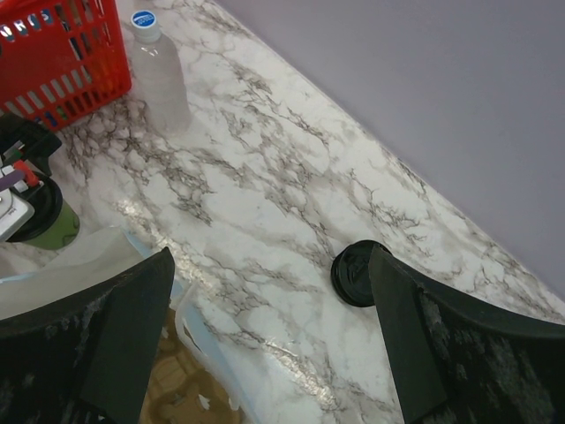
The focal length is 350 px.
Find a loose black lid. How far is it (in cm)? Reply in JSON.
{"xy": [356, 275], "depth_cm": 50.0}
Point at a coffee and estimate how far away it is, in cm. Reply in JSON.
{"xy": [44, 223], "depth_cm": 40.5}
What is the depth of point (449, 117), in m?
0.508
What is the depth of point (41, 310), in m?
0.086
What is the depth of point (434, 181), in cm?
61.6
